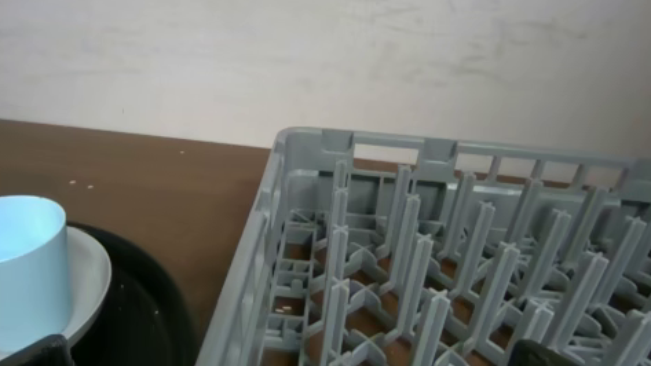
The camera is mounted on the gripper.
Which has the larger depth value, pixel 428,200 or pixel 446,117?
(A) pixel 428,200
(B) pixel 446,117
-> B
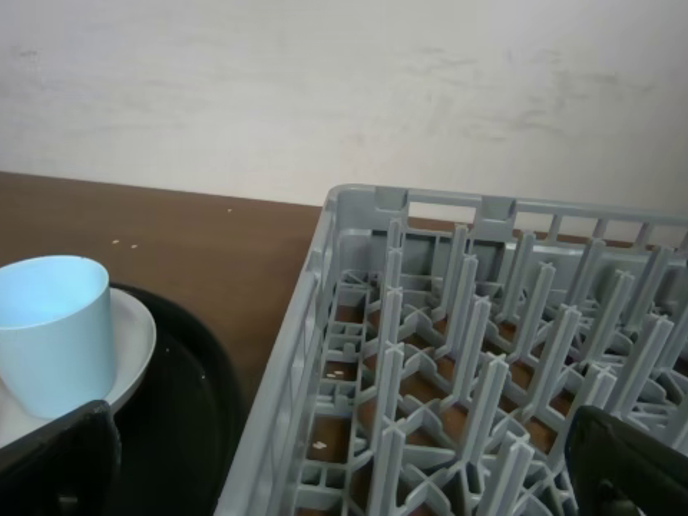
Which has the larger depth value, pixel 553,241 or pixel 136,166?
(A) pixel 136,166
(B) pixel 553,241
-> A
